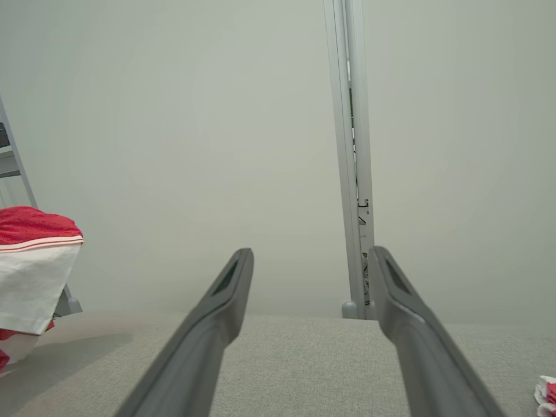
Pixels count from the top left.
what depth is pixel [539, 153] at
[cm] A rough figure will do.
49 cm
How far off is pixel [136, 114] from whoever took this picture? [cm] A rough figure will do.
77 cm
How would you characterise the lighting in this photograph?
Soft and fairly even.
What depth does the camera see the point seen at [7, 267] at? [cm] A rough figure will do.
35 cm
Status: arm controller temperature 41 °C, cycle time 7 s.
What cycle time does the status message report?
The reported cycle time is 7 s.
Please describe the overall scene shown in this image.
The view looks past two grey gripper fingers across a pale, textured surface towards plain, light-coloured panels with a vertical metal frame between them. Red and white fabric is visible at the left edge, and a small part of a red and white item appears at the lower right.
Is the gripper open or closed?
It is open.
